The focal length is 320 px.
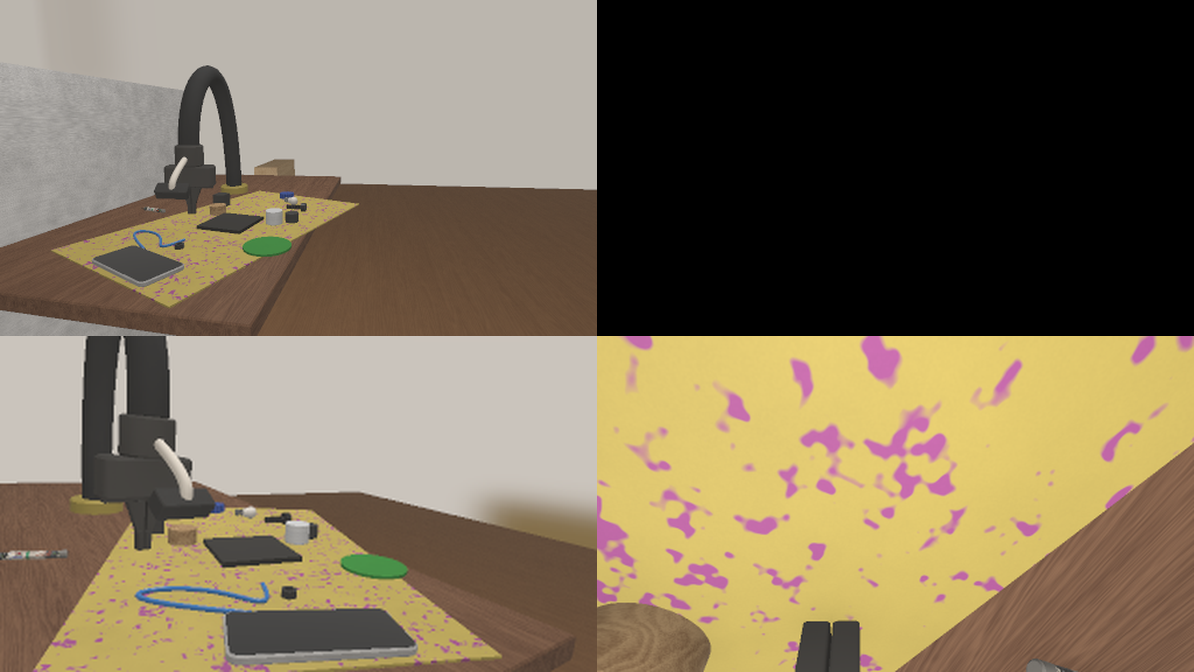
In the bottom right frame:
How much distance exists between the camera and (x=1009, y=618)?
0.119 m

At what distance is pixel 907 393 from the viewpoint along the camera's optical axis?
0.229 ft

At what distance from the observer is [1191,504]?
0.325 ft

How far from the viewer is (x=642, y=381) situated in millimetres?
62

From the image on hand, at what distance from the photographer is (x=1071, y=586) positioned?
0.113 meters

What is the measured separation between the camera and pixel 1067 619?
12.3 cm

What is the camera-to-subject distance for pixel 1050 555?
104 mm

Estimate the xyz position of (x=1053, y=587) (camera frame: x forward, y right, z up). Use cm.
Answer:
(11.2, 5.4, -2.9)

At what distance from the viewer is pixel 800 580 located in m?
0.094

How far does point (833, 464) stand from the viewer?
0.076 m
